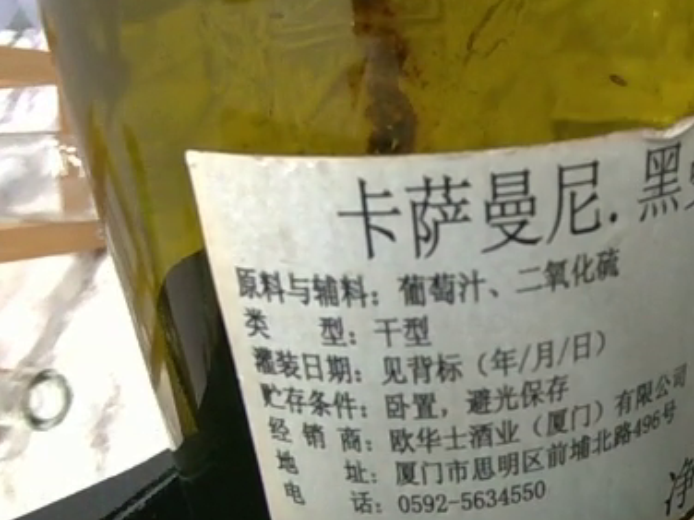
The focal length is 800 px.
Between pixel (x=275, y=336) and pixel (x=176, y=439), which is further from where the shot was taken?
pixel (x=176, y=439)
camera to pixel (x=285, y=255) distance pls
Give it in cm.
6.6
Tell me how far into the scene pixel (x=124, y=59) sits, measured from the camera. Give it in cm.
7.2
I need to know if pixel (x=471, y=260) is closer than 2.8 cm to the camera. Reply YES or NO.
NO
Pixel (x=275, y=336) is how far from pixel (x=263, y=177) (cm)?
1.4
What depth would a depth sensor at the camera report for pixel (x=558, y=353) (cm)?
6.6
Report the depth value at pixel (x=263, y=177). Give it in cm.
6.4
